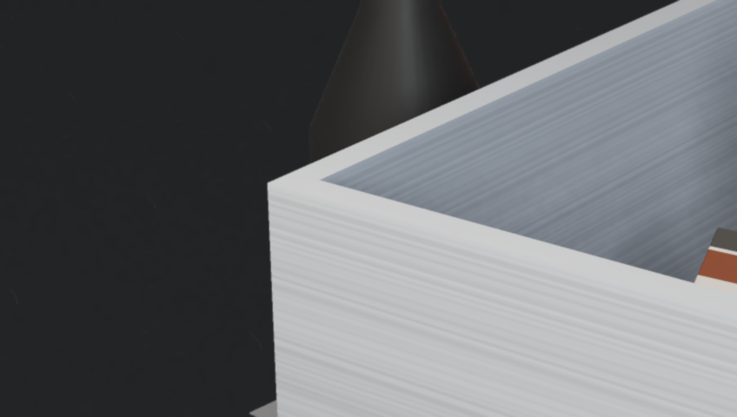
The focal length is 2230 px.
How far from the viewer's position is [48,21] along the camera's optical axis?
3999 millimetres

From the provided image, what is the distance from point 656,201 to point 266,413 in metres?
0.242

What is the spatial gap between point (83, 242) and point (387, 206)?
2.336 meters

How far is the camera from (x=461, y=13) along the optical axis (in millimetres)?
3985

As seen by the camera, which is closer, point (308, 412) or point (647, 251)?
point (308, 412)

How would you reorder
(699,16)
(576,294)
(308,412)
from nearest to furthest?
(576,294)
(308,412)
(699,16)

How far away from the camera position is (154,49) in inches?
150.86

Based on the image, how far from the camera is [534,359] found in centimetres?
70.0

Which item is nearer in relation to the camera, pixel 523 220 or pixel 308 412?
pixel 308 412

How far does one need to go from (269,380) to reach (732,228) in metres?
1.666

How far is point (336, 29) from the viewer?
12.843 ft

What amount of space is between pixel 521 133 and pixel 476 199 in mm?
34

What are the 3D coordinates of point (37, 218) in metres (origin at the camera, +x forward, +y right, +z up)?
(3.119, -0.462, -0.014)

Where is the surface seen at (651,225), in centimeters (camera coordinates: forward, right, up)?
(93.7, 11.9, -0.7)

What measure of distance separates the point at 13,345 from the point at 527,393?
6.847 ft

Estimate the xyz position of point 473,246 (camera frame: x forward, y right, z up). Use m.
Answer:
(0.701, 0.033, -0.012)

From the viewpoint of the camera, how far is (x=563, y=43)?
380.5 cm

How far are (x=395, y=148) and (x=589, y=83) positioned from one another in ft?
0.401

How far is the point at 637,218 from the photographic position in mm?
926

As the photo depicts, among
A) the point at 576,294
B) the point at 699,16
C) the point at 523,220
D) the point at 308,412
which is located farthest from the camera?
the point at 699,16

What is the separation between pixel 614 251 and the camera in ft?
3.010

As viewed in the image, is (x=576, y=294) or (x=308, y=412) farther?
(x=308, y=412)

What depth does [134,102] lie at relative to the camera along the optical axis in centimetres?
357.0
